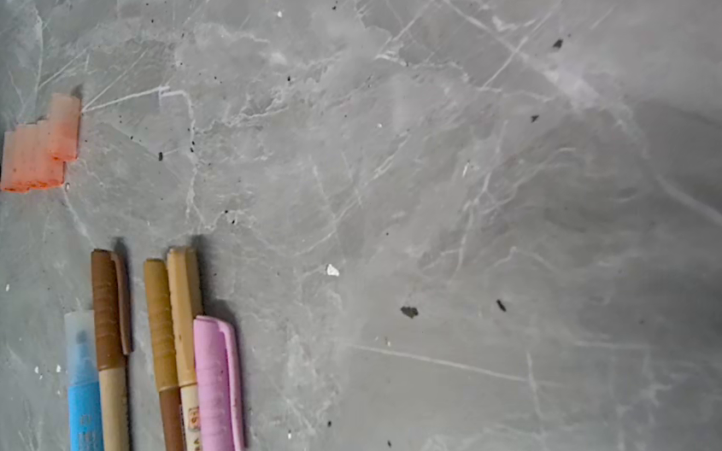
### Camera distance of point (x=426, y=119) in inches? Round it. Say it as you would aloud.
eight inches

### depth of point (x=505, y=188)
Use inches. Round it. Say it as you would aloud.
seven inches

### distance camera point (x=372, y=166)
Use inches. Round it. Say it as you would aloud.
eight inches

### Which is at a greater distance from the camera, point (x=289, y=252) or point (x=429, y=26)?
point (x=289, y=252)

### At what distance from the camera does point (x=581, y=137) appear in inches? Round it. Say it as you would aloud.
six inches

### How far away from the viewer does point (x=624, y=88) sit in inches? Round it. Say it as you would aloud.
six inches

